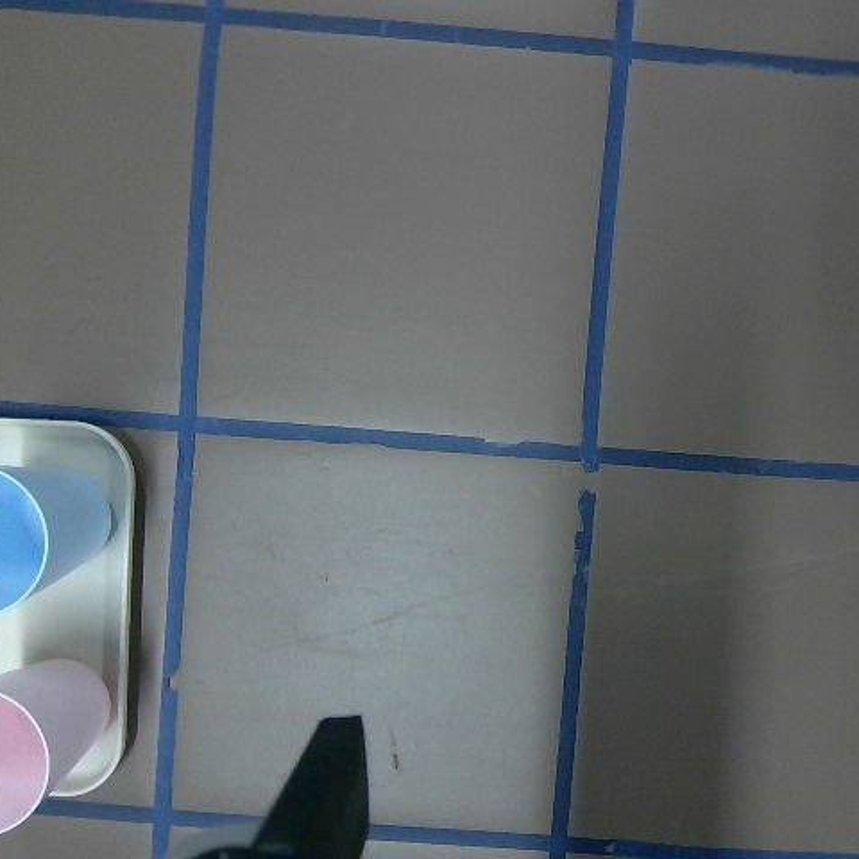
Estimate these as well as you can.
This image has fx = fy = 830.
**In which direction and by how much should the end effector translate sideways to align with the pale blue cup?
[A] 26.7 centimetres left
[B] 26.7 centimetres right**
A

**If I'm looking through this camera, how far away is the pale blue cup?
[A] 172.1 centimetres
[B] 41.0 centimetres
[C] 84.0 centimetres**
B

